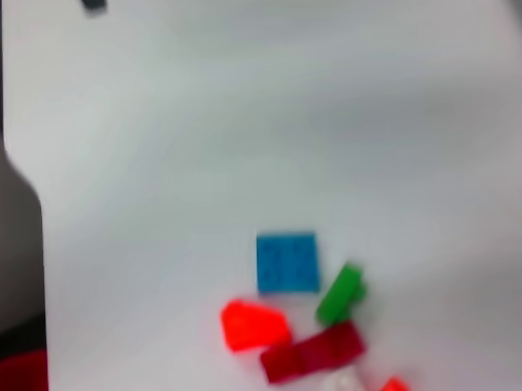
Using the blue block at 287,257 as the origin, is the small red block at 252,326 up or down along the image's vertical axis? down
Does the blue block at 287,257 measure over 0.049 m across? no
Is the small red block at 252,326 narrow enough to fit between gripper fingers opened all the way to 0.01 m? no
Could you work out how the blue block at 287,257 must move to reach the green block at 347,291, in terms of the camera's left/right, up/down and forward/back? 0.026 m to the right / 0.014 m down / 0.018 m back
Relative to the green block at 347,291, tell me if the small red block at 252,326 is right or left in the image. left
